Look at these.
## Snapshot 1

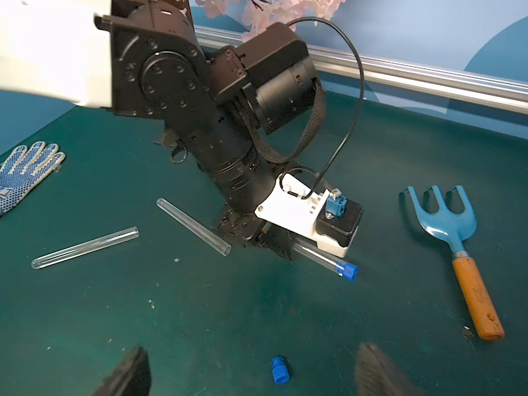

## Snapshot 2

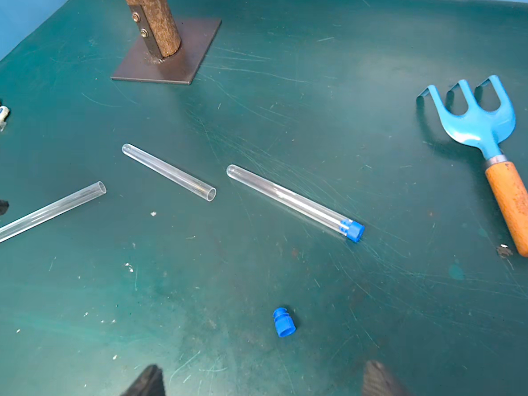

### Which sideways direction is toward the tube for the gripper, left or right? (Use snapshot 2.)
left

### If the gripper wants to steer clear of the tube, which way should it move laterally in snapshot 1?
right

